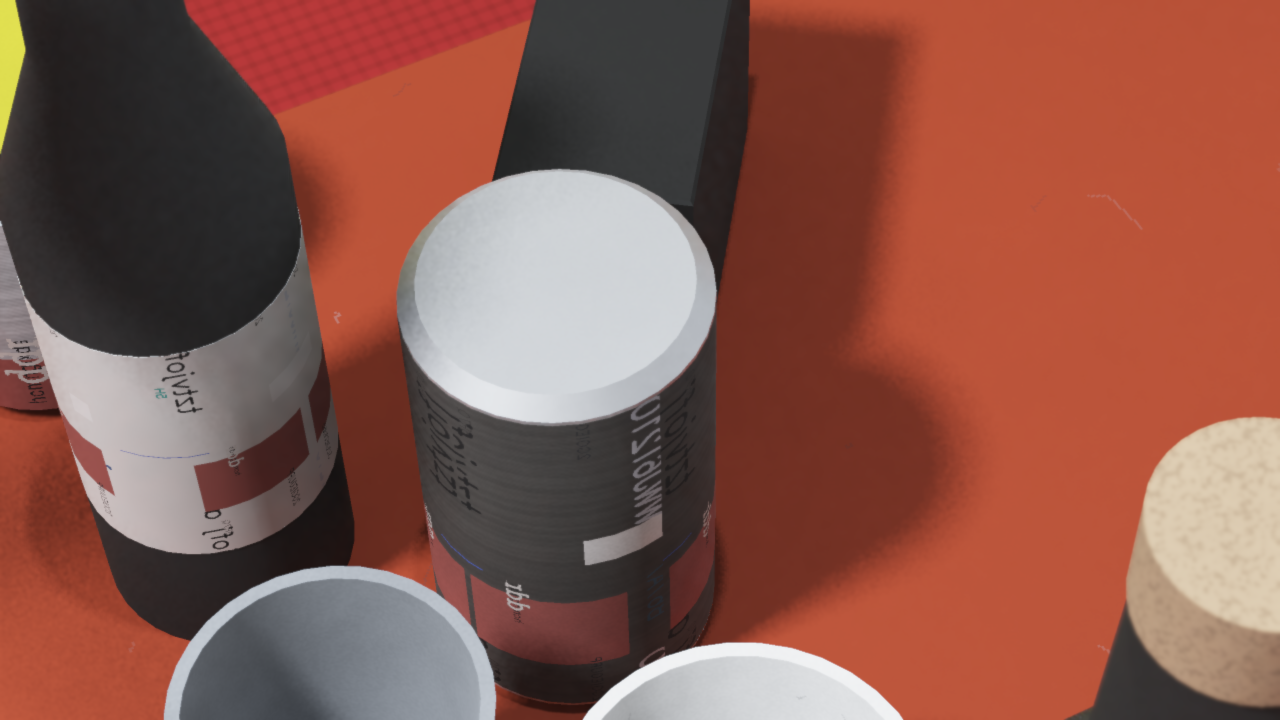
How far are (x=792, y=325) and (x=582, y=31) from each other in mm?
105

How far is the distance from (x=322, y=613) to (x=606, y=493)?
63 mm

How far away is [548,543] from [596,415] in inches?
1.83

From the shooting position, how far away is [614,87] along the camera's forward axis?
656mm

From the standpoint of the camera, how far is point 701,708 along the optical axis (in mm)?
582

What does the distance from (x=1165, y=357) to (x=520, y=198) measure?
0.667 ft

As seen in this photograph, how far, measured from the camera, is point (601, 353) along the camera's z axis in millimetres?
571

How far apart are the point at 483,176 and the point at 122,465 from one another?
173 millimetres

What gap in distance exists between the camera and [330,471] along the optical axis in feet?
2.15

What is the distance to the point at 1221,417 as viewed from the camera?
70.8cm

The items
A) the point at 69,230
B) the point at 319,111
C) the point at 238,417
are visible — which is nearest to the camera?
the point at 69,230

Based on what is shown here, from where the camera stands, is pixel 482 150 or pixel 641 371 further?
pixel 482 150

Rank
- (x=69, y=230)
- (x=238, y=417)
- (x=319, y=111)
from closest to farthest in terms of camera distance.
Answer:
(x=69, y=230)
(x=238, y=417)
(x=319, y=111)

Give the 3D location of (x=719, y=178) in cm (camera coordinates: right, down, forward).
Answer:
(1.9, -4.4, 69.6)

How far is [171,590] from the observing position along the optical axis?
0.66m

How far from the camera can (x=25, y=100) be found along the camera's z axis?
0.55 metres

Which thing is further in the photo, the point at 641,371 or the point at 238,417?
the point at 238,417

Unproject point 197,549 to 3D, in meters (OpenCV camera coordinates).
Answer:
(-0.100, 0.043, 0.640)

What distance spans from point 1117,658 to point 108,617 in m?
0.37

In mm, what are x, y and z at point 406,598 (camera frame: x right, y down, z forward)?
(-47, 48, 576)

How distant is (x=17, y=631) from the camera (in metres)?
0.68

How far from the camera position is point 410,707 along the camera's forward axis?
0.60 m
